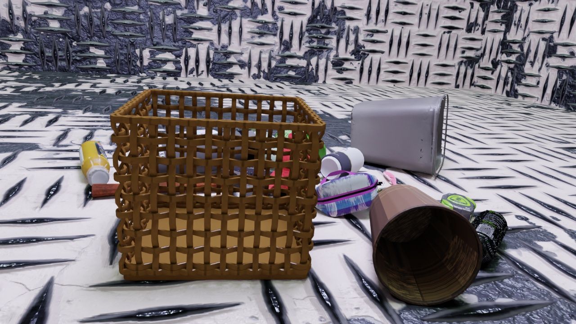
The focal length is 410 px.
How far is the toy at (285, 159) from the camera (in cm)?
84.6
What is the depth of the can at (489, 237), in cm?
66.9
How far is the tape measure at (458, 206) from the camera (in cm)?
80.2
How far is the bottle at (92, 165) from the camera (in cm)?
86.4
